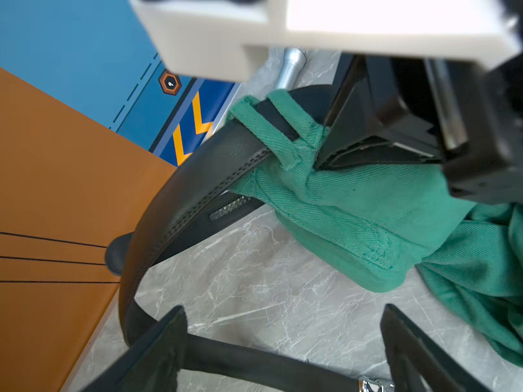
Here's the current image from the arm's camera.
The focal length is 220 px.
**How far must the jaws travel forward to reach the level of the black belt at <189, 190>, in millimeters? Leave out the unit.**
55

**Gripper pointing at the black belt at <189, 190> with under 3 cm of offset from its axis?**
No.

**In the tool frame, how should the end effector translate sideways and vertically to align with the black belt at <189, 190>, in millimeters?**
left: 57, up: 30

